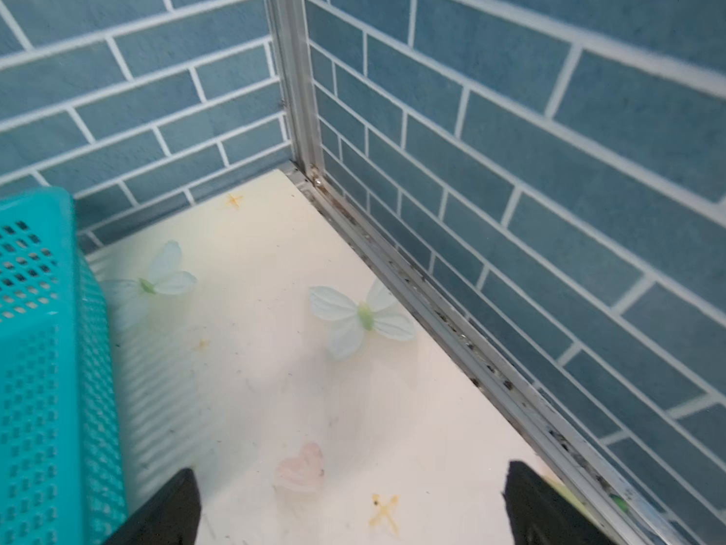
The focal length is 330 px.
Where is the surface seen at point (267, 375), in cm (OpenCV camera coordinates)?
(-8.7, 8.8, 28.9)

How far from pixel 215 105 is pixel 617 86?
15.02 inches

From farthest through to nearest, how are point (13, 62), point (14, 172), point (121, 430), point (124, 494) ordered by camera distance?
point (14, 172) > point (13, 62) > point (121, 430) > point (124, 494)

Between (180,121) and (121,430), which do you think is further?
(180,121)

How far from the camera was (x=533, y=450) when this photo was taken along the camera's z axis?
25.8cm

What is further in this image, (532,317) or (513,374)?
(513,374)

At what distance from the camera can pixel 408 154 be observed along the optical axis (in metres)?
0.345

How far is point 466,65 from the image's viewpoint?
252mm

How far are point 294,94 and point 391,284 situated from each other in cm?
26.5

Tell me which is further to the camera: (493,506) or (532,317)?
(532,317)

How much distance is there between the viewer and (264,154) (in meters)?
0.462

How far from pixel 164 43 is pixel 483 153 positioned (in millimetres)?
326

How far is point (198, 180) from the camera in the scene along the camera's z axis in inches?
17.04

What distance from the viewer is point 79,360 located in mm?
193

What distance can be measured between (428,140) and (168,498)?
1.012ft

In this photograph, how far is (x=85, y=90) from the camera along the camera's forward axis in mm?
316

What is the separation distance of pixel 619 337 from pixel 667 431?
0.072 metres

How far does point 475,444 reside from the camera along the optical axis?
0.259 meters

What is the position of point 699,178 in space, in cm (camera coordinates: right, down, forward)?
(16.4, -4.2, 17.3)

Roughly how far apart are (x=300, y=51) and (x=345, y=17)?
8.9 centimetres

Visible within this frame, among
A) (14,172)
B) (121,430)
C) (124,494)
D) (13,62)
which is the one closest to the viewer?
(124,494)

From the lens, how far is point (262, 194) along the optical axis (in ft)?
1.429

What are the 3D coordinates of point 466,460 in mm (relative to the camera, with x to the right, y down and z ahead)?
(79, 136, 253)
